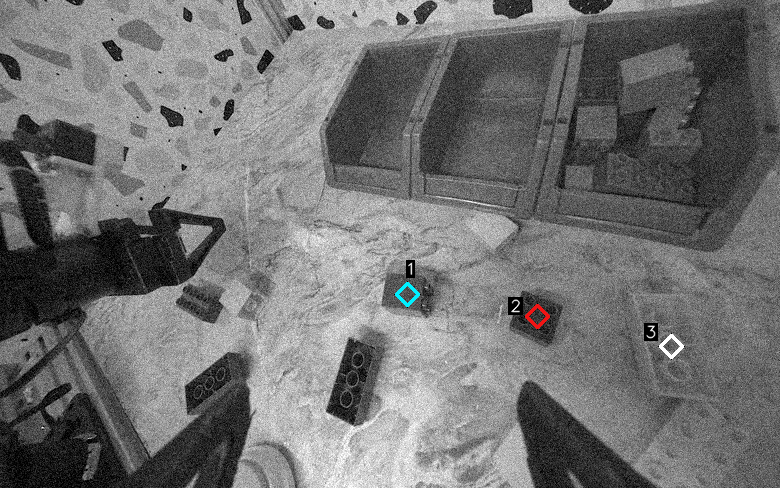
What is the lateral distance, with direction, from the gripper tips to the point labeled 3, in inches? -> 8.0 in to the right or so.
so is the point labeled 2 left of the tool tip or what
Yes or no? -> No.
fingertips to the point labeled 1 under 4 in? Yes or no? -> No.
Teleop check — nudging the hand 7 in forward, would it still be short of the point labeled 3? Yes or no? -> No.
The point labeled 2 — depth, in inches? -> Its depth is about 8.8 in.
